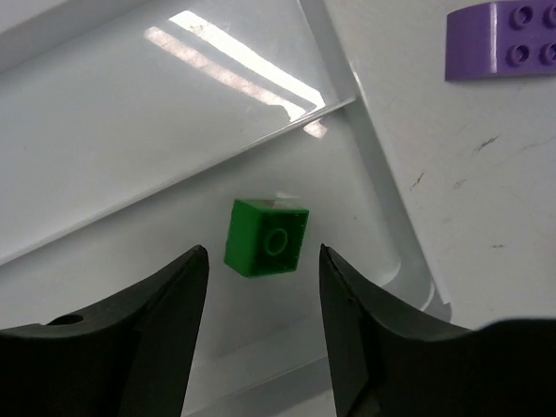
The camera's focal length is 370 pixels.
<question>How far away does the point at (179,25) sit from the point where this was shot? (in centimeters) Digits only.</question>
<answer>17.3</answer>
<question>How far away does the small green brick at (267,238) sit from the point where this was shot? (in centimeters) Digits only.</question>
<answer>16.5</answer>
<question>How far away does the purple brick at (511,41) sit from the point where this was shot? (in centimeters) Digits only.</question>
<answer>17.0</answer>
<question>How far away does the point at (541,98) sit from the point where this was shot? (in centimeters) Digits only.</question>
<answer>19.4</answer>
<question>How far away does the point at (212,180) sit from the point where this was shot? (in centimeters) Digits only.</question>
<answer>18.8</answer>
